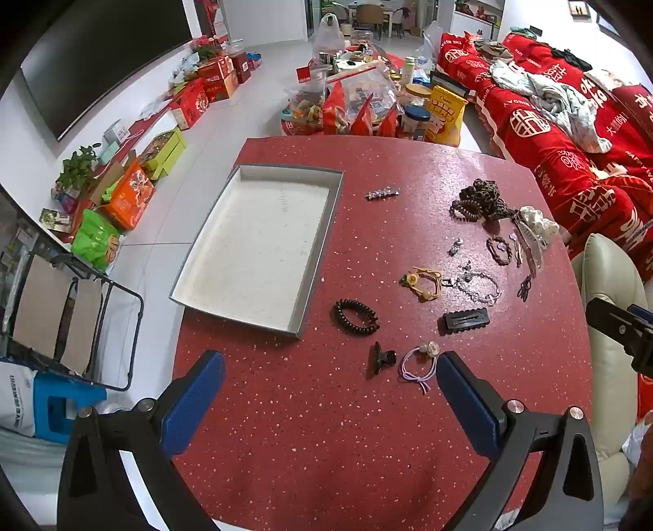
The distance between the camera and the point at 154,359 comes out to 850 millimetres.
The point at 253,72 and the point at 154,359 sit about 3082 millimetres from each other.
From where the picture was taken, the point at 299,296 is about 350 millimetres away.
